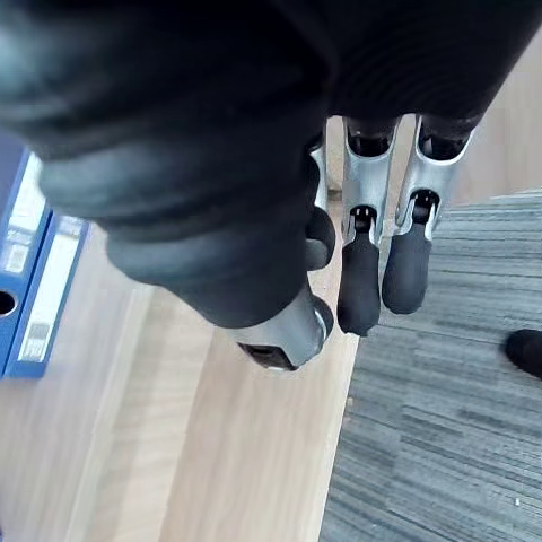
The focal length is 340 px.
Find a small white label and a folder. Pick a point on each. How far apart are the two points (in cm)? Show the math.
Small white label: at (49, 296), depth ≈ 37.0 cm
Folder: at (64, 239), depth ≈ 38.0 cm
Difference in the image plane ≈ 6.3 cm
Depth difference = 38.0 − 37.0 = 1.0 cm
Total distance = √(difference in the image plane² + depth difference²) = √(6.3² + 1.0²) = 6.4 cm
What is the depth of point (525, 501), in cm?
51.2
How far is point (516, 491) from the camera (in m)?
0.521
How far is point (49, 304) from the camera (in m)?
0.371
